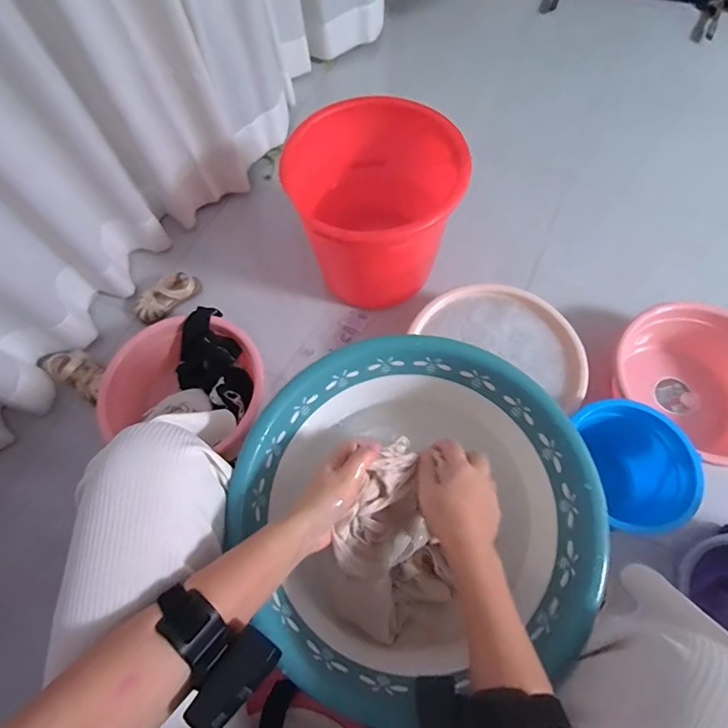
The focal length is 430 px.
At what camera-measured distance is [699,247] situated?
154.9 cm

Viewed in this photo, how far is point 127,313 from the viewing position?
97.2 cm

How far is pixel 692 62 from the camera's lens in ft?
4.687

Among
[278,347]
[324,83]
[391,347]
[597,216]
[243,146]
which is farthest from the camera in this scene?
[597,216]

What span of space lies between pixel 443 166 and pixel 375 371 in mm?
534

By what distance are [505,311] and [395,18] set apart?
132.5 centimetres

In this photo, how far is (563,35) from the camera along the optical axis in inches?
59.67

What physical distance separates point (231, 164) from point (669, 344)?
1.047m

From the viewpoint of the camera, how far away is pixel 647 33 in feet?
4.725

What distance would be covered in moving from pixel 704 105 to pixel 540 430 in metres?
1.686

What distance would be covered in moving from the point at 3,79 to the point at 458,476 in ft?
3.122

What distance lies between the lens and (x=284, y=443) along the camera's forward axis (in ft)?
1.663

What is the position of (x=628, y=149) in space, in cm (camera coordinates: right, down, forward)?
(100.1, -80.9, 161.7)

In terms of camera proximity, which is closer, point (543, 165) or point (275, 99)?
point (275, 99)

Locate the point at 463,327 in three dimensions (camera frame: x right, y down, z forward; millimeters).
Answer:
(192, -69, 823)

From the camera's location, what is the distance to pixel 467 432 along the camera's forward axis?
0.684m

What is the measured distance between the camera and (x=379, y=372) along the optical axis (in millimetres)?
531

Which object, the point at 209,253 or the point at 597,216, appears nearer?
the point at 209,253

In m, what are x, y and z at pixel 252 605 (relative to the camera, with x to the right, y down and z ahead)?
(-0.094, 0.203, 0.360)

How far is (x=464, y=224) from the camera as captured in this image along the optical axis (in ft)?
4.672

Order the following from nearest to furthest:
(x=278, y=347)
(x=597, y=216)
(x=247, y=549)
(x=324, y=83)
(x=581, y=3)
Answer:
(x=247, y=549) → (x=278, y=347) → (x=324, y=83) → (x=581, y=3) → (x=597, y=216)

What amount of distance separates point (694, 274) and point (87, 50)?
1898 millimetres

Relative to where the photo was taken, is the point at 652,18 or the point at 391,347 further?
the point at 652,18
